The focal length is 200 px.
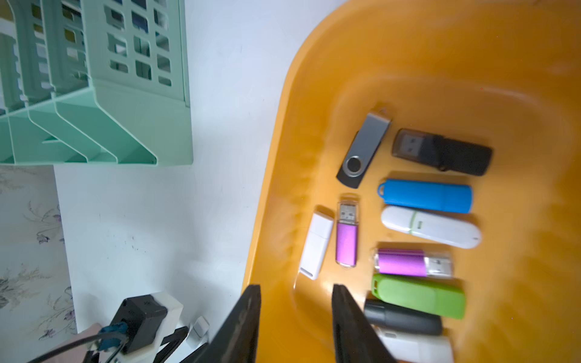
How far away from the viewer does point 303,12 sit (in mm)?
171

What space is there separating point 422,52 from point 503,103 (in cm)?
5.7

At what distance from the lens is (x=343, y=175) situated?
15.7 centimetres

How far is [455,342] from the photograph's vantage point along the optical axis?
5.71 inches

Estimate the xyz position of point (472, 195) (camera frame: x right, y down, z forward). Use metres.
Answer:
(0.113, 0.009, 0.126)

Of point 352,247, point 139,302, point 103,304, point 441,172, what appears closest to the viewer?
point 441,172

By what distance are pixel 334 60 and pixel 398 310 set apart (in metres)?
0.169

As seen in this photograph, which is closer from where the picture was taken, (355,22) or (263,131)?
(355,22)

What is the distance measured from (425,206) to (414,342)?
0.095 meters

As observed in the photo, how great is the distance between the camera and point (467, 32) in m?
0.096

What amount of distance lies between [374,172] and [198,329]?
29.2cm

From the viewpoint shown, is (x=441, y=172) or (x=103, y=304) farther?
(x=103, y=304)

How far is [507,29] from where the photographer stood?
88 mm

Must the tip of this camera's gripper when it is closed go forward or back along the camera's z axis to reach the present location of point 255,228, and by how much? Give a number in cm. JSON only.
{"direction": "forward", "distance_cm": 3.8}

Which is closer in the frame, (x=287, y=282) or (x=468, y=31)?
(x=468, y=31)

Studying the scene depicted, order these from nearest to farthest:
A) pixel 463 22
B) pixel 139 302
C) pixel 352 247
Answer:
1. pixel 463 22
2. pixel 352 247
3. pixel 139 302

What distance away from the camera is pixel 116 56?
0.175 metres

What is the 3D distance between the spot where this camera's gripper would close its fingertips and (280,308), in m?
0.106

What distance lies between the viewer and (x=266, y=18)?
0.612 feet

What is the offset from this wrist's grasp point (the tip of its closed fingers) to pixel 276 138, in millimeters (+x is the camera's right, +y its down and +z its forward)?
(-8, -74, 25)

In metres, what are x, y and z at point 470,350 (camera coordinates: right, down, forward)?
(0.125, 0.109, 0.140)

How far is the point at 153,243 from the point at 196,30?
0.275 m

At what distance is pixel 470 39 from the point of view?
0.099 meters

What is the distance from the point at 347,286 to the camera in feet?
0.576

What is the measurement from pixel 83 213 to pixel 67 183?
0.080m

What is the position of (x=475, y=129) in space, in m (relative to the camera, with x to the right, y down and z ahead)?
(0.117, -0.030, 0.128)

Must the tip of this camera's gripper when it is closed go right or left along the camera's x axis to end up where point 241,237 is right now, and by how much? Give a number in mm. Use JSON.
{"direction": "left", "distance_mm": 55}
